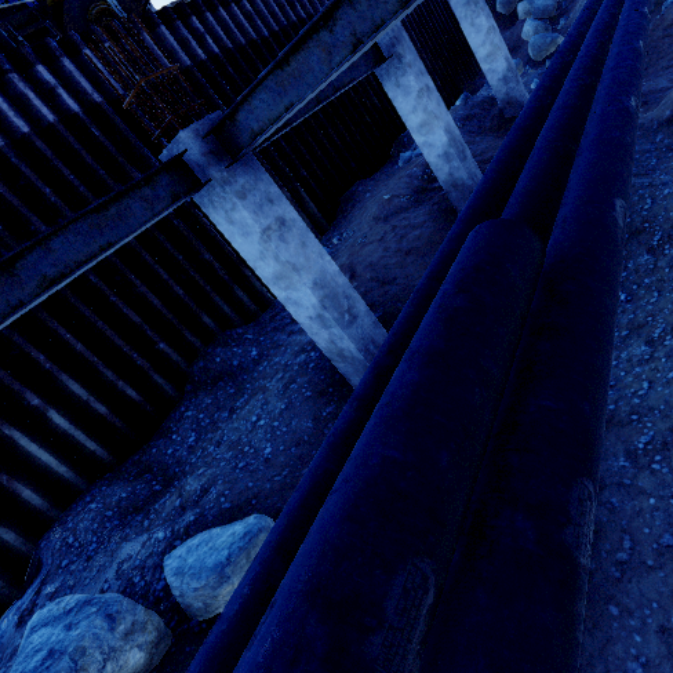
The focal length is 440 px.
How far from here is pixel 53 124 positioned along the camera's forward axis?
7.96 m

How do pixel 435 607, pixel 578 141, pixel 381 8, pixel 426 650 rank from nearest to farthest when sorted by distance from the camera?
pixel 435 607 → pixel 426 650 → pixel 381 8 → pixel 578 141

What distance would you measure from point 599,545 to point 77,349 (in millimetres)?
7736

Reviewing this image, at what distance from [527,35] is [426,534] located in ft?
78.5

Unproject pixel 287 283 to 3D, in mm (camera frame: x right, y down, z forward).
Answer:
(-575, -652, 5382)

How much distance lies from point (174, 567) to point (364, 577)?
3.60 metres

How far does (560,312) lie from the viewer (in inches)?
126

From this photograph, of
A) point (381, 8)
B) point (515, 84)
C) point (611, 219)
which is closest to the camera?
point (381, 8)

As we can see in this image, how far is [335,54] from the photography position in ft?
11.6

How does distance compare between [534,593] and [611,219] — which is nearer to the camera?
[534,593]

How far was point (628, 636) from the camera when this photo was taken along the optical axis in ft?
9.74

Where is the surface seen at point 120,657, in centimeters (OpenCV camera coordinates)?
(-185, 277, 406)

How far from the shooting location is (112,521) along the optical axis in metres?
6.69

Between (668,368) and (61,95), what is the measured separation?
1030 cm

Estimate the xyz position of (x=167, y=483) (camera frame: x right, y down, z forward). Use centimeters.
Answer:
(-259, 226, 712)

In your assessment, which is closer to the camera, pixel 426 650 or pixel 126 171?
pixel 426 650

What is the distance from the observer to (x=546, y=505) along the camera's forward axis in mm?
2251

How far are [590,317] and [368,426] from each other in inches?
76.4

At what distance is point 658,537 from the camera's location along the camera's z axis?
329 centimetres

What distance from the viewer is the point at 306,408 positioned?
663cm

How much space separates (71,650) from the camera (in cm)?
389

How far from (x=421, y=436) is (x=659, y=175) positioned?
25.6 ft

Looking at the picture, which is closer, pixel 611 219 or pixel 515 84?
pixel 611 219
